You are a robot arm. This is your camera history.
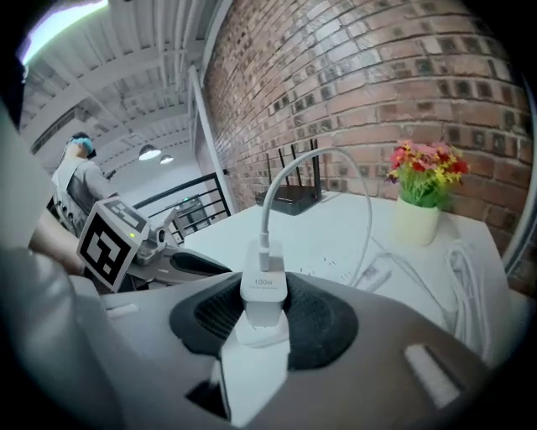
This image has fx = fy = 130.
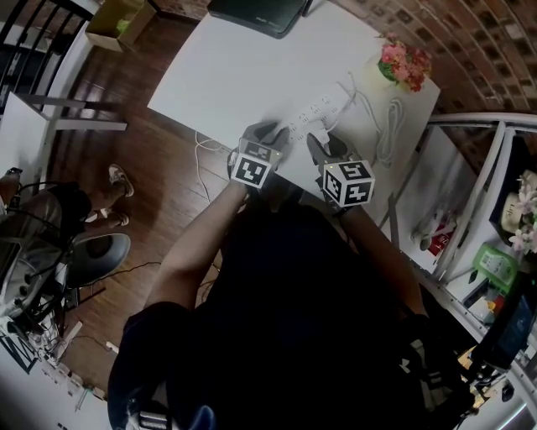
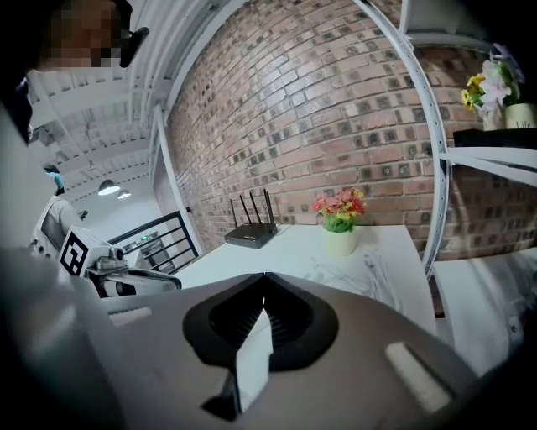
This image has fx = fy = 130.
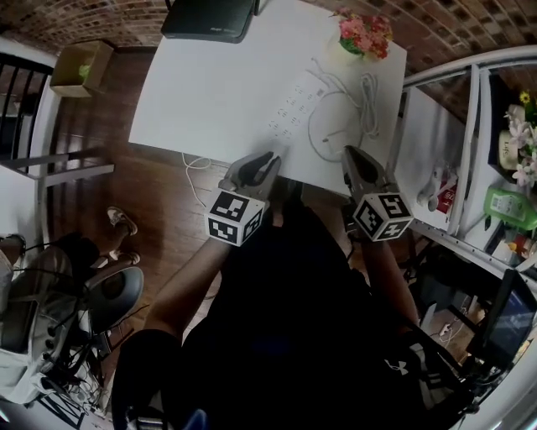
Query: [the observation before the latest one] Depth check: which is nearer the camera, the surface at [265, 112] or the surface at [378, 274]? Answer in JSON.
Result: {"estimate": "surface at [378, 274]"}
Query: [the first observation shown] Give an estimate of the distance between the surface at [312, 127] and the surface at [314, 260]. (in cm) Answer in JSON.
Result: {"estimate_cm": 50.1}
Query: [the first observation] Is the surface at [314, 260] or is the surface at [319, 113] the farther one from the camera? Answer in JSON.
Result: {"estimate": "surface at [319, 113]"}
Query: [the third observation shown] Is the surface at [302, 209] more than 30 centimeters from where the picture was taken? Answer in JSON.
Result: {"estimate": true}
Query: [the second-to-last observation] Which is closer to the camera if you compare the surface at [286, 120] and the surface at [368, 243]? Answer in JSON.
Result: {"estimate": "surface at [368, 243]"}
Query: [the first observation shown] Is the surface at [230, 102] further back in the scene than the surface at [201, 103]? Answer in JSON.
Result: {"estimate": false}
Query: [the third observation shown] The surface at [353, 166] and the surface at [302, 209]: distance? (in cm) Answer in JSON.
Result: {"estimate_cm": 29.2}
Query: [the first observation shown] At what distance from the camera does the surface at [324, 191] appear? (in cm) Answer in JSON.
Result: {"estimate_cm": 52.6}
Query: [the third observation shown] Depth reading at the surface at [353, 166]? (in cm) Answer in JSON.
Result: {"estimate_cm": 40.1}
